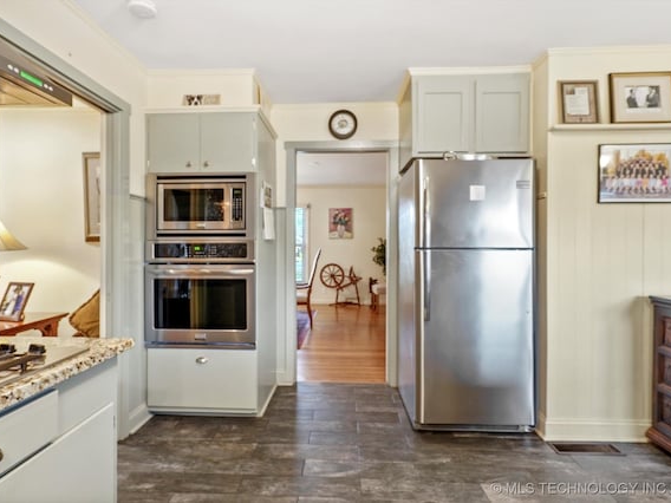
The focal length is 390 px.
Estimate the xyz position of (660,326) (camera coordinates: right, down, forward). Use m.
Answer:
(1.89, 0.44, 2.32)

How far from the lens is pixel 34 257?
3.13m

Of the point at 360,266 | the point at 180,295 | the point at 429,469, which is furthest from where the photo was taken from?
the point at 360,266

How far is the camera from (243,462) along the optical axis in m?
2.14

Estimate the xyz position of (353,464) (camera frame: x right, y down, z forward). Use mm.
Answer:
(98, 1163, 2138)

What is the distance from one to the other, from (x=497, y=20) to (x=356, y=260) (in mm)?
6226

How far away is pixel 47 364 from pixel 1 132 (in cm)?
304

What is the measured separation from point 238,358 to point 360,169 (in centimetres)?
450

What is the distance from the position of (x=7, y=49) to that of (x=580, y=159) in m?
2.76

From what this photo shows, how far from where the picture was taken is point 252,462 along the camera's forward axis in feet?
7.02

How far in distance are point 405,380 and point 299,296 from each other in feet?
11.5

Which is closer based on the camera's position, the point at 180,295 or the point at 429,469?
the point at 429,469

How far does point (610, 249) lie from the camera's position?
8.02ft

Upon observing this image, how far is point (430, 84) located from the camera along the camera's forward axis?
8.82 feet

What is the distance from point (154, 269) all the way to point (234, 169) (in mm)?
856

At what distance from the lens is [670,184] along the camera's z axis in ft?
7.85

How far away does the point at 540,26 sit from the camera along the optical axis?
219 centimetres

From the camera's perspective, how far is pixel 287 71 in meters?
2.72

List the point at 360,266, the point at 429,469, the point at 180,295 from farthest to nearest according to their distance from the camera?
the point at 360,266 → the point at 180,295 → the point at 429,469

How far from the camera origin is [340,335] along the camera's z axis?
5.22m

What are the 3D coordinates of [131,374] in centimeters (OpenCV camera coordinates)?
(-131, 79, 249)

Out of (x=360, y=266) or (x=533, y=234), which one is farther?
(x=360, y=266)
